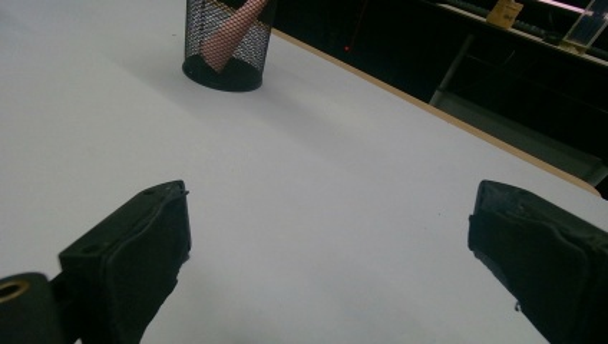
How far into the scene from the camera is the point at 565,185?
1.149 feet

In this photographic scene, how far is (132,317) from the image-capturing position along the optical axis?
0.204 feet

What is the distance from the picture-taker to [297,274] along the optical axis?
0.165 m

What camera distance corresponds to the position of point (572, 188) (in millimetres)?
348

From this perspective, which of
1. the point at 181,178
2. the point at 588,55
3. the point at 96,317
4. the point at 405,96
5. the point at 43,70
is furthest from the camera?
the point at 588,55

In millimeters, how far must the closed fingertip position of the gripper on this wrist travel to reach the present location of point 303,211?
93

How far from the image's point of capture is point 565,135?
55.39 inches

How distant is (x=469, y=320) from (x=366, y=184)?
113mm

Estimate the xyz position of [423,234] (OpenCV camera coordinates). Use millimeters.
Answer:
(84, 44, 217)

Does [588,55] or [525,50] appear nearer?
[525,50]

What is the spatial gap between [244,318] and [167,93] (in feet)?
0.691

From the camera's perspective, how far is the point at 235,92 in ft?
1.017

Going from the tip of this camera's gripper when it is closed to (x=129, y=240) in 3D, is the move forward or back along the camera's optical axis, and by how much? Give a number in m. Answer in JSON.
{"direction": "back", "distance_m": 0.051}

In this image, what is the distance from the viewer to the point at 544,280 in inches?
2.55

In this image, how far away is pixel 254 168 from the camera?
0.736 feet

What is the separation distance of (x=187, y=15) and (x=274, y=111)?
0.387ft

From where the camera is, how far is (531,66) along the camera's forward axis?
1.406 meters

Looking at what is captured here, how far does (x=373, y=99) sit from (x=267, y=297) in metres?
0.312

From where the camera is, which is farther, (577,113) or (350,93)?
(577,113)

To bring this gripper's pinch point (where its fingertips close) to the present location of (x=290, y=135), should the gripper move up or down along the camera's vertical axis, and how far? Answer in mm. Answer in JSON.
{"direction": "up", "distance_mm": 38}

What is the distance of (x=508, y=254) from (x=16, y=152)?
0.778 feet

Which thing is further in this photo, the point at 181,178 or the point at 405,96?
the point at 405,96

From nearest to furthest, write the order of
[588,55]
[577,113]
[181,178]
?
1. [181,178]
2. [588,55]
3. [577,113]

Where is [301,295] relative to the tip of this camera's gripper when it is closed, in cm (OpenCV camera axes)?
(-1.0, 5.6, 4.3)

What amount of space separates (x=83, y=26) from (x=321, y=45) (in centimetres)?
156.0

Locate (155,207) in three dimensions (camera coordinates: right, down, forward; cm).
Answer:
(-3.5, 0.8, 7.3)

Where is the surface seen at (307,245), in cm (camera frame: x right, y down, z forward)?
(0.2, 4.3, 18.2)
